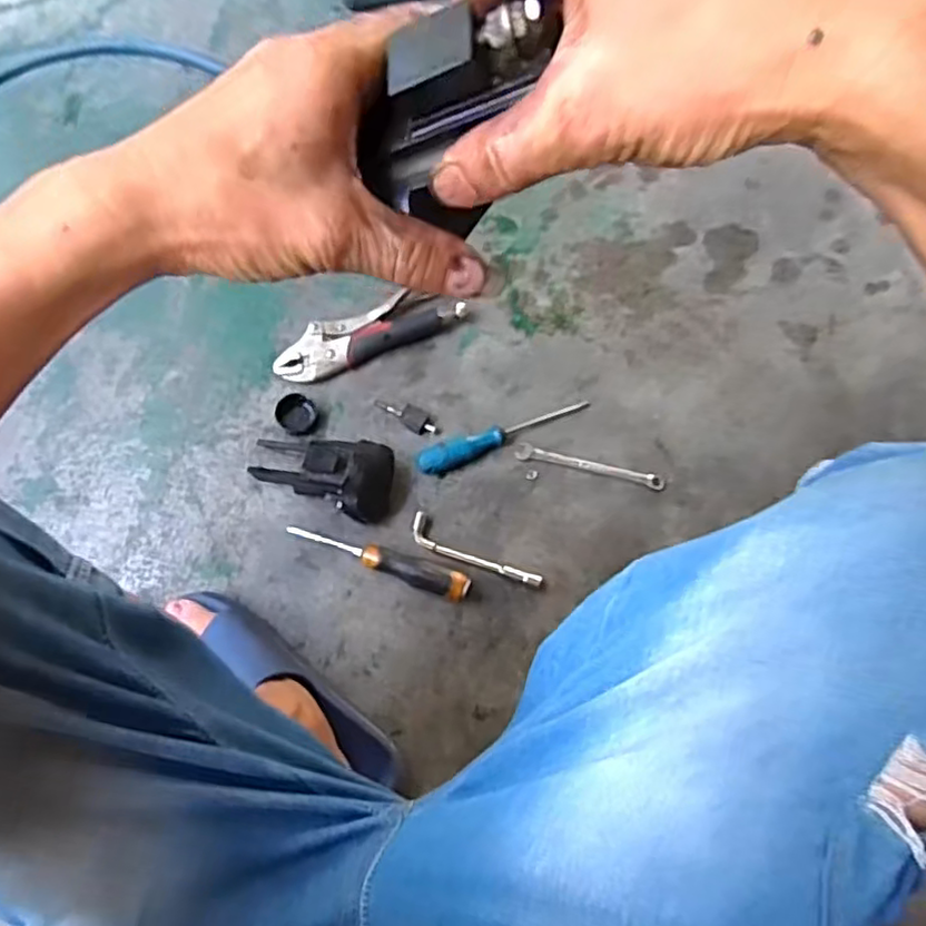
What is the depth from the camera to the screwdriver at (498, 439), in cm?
76.6
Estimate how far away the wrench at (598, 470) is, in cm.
76.2
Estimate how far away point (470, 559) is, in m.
0.739
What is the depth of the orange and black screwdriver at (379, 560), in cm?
73.6
